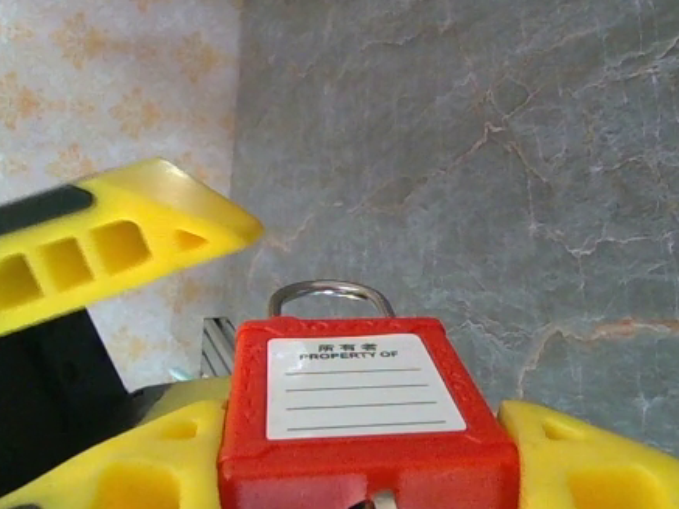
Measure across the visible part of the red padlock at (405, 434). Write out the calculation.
Physical size ≈ 3.6 cm
Edge pixels: (224, 434), (507, 434)
Apparent size = 507 - 224 = 283 px
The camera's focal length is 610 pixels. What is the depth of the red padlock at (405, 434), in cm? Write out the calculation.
Depth = focal length · physical size / apparent size = 610 · 3.6 / 283 = 7.8 cm
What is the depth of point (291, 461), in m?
0.07
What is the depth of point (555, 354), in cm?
23.5
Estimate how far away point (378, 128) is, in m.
0.37
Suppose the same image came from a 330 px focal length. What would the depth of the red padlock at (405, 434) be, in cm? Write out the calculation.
Depth = focal length · physical size / apparent size = 330 · 3.6 / 283 = 4.2 cm
